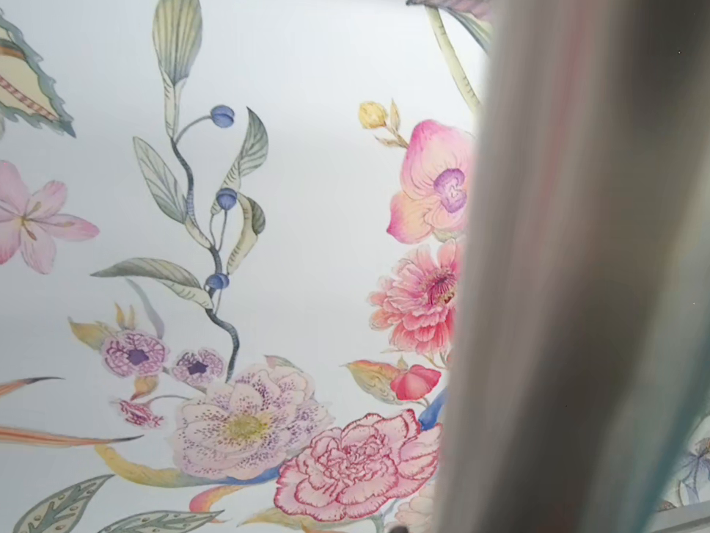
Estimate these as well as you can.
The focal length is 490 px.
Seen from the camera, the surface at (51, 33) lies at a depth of 11.0 inches.
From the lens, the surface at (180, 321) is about 14.5 inches away.
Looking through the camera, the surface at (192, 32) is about 11.1 inches away.
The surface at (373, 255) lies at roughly 14.1 inches from the camera.
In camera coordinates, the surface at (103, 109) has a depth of 11.8 inches.
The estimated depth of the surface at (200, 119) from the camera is 12.0 inches.
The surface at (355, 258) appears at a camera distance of 14.1 inches.
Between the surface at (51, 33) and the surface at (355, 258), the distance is 7.4 inches.
